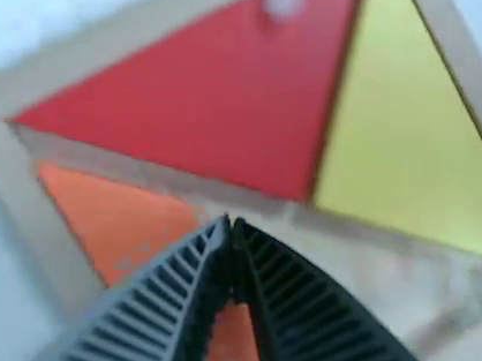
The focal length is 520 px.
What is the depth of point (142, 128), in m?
0.121
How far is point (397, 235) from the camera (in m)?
0.137
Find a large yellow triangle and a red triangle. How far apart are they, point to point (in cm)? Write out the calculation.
Large yellow triangle: at (407, 166), depth ≈ 13.3 cm
Red triangle: at (226, 100), depth ≈ 12.4 cm
Gap across the image ≈ 4.8 cm
Depth gap = 13.3 - 12.4 = 0.9 cm
Total distance = √(gap across the image² + depth gap²) = √(4.8² + 0.9²) = 4.9 cm
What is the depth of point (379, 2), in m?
0.133
